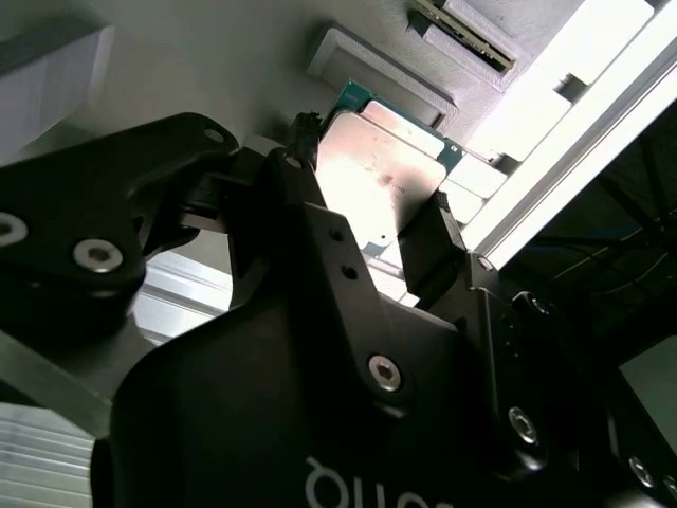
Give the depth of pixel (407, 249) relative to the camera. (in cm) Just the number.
15.6
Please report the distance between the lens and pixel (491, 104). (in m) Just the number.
0.170
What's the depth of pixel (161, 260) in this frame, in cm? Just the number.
22.9
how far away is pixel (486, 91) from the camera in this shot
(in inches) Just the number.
6.5
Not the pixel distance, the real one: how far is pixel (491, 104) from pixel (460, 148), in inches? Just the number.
1.7
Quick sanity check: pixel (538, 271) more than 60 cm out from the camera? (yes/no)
Yes.
